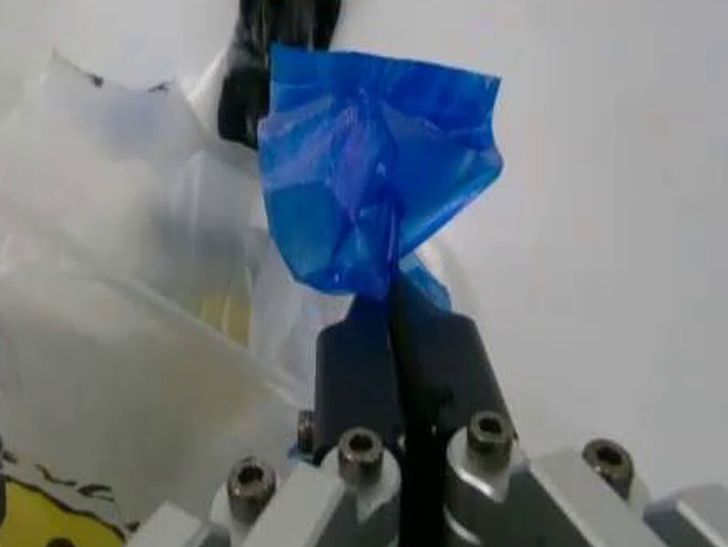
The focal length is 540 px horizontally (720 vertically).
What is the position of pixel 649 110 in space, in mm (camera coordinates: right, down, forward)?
(189, -81, 370)

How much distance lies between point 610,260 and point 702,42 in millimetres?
116

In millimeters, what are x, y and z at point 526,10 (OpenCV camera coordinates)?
(109, -133, 375)

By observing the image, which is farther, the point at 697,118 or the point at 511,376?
the point at 511,376

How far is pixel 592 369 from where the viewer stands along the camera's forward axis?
0.411 m

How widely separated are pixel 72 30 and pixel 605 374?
485 millimetres

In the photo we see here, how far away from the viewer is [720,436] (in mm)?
401

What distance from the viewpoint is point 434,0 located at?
0.387 meters

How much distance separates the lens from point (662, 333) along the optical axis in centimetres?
39.6

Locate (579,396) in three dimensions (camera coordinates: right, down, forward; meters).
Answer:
(0.163, 0.070, 0.417)

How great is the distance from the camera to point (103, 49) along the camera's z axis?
0.452 meters

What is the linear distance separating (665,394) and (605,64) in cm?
18.4

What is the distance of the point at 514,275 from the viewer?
410mm

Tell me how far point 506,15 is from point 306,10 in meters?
0.140

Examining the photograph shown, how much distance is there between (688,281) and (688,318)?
20 millimetres

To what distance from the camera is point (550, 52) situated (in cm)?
37.7

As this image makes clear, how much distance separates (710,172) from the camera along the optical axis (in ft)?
1.213

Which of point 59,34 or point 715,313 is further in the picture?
point 59,34

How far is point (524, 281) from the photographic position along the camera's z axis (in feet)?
1.344

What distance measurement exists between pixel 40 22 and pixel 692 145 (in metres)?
0.520
